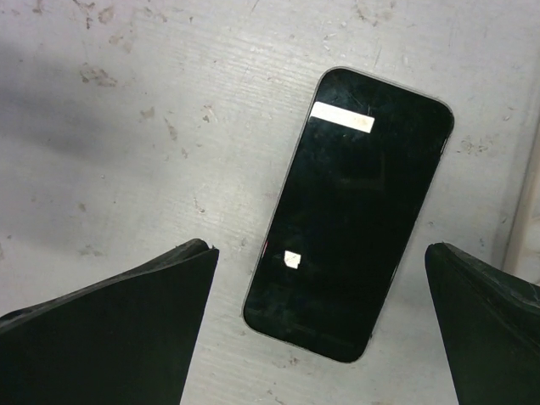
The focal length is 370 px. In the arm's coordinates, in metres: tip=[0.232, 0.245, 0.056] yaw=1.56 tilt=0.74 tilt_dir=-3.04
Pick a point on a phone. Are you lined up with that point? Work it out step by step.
Phone: at (377, 126)
Where the gripper would land if it went straight down: (328, 224)
Gap right in the picture ~ 0.024 m
Gap up in the picture ~ 0.050 m
Picture right, in the arm's axes = (cos(yaw), sin(yaw)) = (cos(1.56), sin(1.56)) = (0.011, 1.000)
Picture up, in the arm's axes = (-sin(yaw), cos(yaw)) = (-1.000, 0.011)
Move = gap right * picture right + gap up * picture up = 0.024 * (0.011, 1.000) + 0.050 * (-1.000, 0.011) = (-0.050, 0.025) m
Target = tip + move = (0.232, 0.245) + (-0.050, 0.025) = (0.182, 0.270) m
Length of the move = sqrt((-0.050)**2 + 0.025**2) = 0.056 m
Lined up (within 0.02 m)? 0.056 >= 0.02, so no
